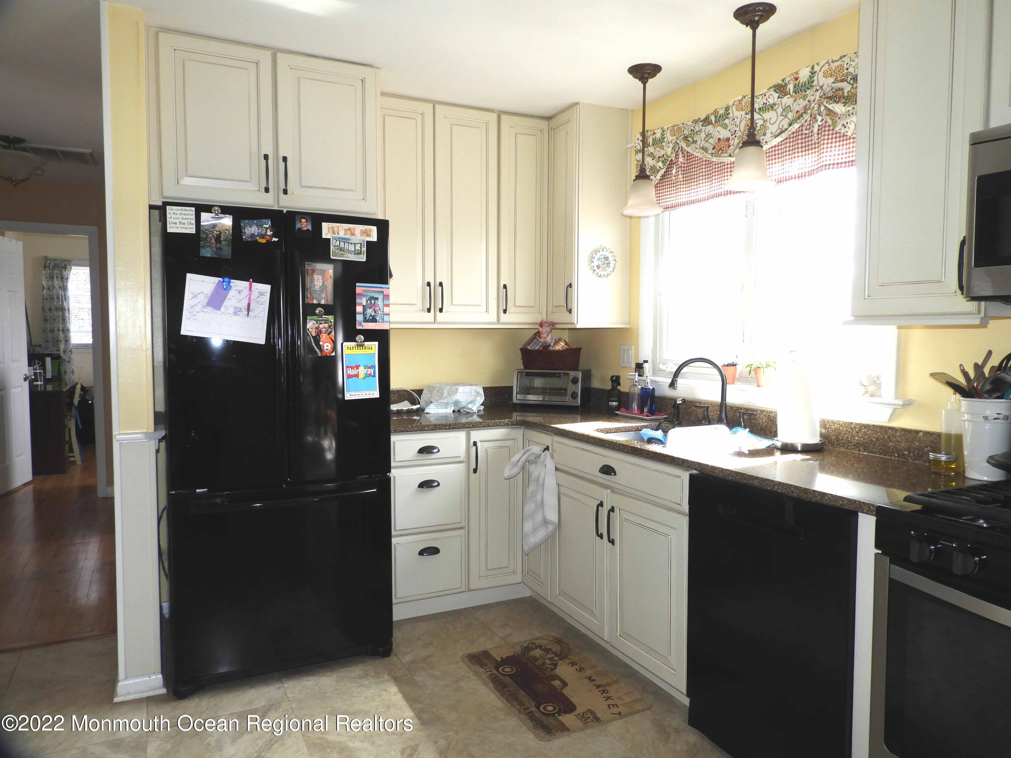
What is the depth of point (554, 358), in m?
3.84
